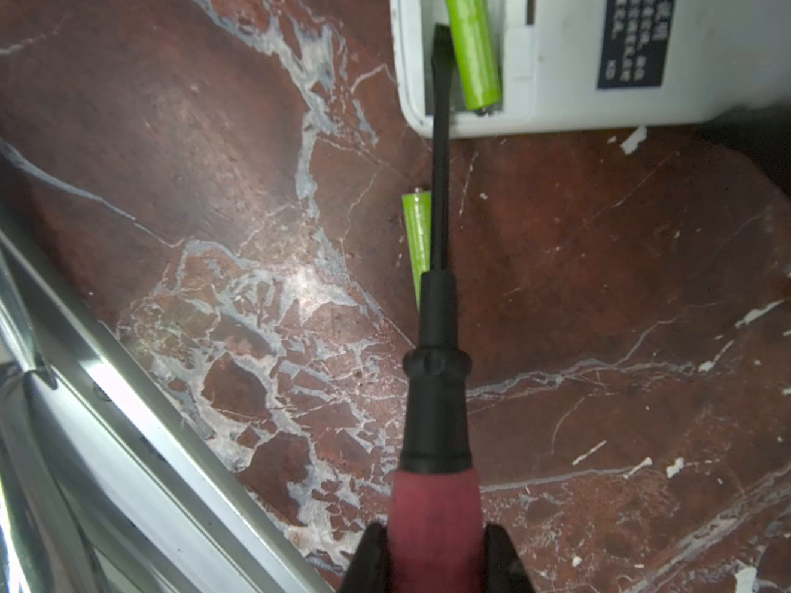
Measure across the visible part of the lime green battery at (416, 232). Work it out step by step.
True size ≈ 3.4 cm
Endpoints: (416, 192), (416, 301)
Size in pixels = 301 - 192 = 109 px
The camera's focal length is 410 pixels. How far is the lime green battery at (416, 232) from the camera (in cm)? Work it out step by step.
Distance = focal length * true size / size in pixels = 410 * 3.4 / 109 = 12.8 cm
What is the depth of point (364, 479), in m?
0.159
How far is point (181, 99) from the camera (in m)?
0.120
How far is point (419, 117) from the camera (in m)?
0.115
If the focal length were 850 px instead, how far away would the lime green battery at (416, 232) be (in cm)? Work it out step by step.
Distance = focal length * true size / size in pixels = 850 * 3.4 / 109 = 26.5 cm
